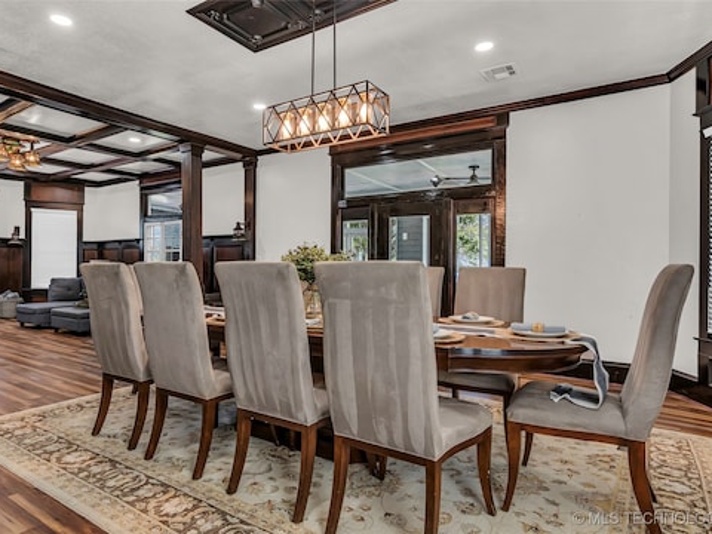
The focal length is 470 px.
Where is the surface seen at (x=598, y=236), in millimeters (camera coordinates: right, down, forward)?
(2296, -289, 4618)

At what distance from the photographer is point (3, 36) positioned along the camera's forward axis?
3269 mm

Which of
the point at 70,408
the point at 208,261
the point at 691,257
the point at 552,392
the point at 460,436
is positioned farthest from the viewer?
the point at 208,261

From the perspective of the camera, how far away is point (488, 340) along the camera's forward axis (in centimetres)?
216

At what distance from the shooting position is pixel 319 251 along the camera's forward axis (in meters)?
2.69

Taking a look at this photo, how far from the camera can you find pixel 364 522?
1874 millimetres

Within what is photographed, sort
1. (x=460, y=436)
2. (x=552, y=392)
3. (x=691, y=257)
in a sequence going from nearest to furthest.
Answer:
1. (x=460, y=436)
2. (x=552, y=392)
3. (x=691, y=257)

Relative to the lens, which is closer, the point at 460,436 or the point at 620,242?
the point at 460,436

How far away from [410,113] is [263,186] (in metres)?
2.68

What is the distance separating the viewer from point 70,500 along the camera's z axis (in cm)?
196

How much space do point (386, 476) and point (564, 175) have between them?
367cm

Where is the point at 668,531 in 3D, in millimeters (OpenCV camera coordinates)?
(1213, 1035, 1912)

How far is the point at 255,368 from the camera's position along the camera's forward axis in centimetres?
199

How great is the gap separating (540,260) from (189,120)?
4.23m

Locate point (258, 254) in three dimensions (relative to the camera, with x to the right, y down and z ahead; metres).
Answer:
(-1.49, -0.19, 7.00)

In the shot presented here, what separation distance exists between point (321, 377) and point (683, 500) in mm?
1712

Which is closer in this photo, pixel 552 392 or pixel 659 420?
pixel 552 392

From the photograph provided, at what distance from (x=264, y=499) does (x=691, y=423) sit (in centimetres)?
294

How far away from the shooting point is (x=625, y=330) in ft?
14.8

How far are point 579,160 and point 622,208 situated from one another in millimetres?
606

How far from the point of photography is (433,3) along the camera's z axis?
9.93 feet

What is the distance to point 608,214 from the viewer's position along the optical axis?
180 inches

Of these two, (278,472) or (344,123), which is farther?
(344,123)
